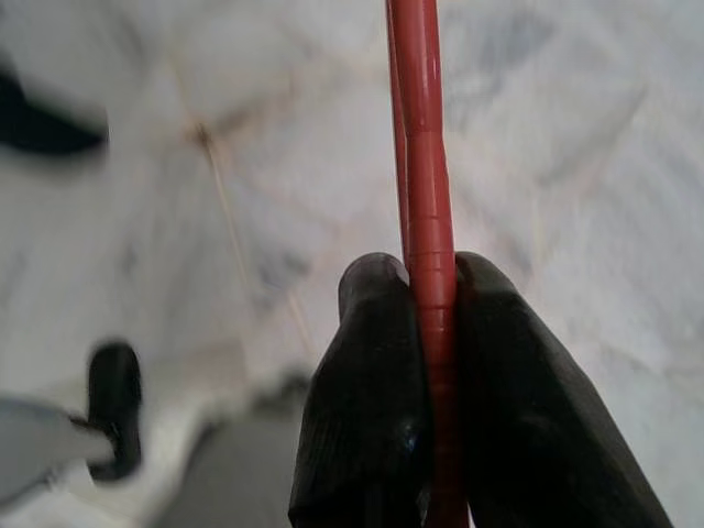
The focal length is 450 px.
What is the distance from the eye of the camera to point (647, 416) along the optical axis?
66.4 cm

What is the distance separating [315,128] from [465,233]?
0.279 m

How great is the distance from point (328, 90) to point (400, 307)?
0.670 m

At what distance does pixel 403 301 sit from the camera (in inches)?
2.81

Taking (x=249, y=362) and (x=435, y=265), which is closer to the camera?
(x=435, y=265)

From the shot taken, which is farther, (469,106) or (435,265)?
(469,106)

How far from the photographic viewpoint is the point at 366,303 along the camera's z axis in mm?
71

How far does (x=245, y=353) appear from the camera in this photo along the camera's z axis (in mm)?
633

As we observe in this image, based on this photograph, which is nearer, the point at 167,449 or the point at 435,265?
the point at 435,265

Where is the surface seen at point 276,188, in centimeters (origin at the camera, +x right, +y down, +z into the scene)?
(-11.3, -10.9, 66.0)

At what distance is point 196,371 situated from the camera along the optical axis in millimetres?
629

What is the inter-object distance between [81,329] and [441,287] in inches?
27.34

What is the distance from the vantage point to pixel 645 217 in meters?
0.696

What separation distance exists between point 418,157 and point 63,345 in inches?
27.87

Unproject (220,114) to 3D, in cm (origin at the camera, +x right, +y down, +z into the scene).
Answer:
(-20.0, -22.3, 67.2)

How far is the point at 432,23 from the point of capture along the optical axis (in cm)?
8.7

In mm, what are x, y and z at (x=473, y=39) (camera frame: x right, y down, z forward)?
(193, -356, 705)

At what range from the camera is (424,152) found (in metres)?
0.082

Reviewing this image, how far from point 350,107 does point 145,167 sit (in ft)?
1.053

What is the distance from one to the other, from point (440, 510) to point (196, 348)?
2.028 feet

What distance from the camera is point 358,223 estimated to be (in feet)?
2.172
